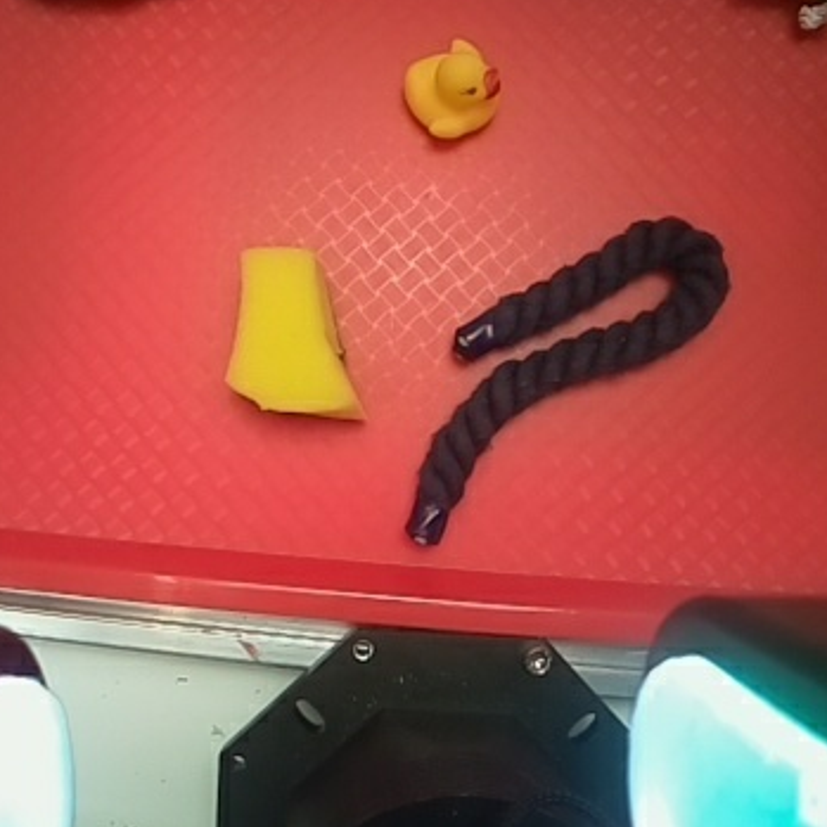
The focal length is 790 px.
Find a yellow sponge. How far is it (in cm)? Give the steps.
Position in the image: (285, 368)
Edges: (296, 249), (296, 411)
Apparent size = 411 - 249 = 162 px
Physical size: about 5.4 cm
Depth = focal length * physical size / apparent size = 790 * 5.4 / 162 = 26.3 cm
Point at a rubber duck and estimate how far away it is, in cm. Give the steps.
Position in the image: (449, 86)
Edges: (414, 115), (493, 69)
Apparent size = sqrt((493 - 414)^2 + (115 - 69)^2) = 91 px
Physical size: about 3.2 cm
Depth = focal length * physical size / apparent size = 790 * 3.2 / 91 = 27.8 cm
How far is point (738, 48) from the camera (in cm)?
29.1
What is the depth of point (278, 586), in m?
0.270
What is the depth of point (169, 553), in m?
0.281
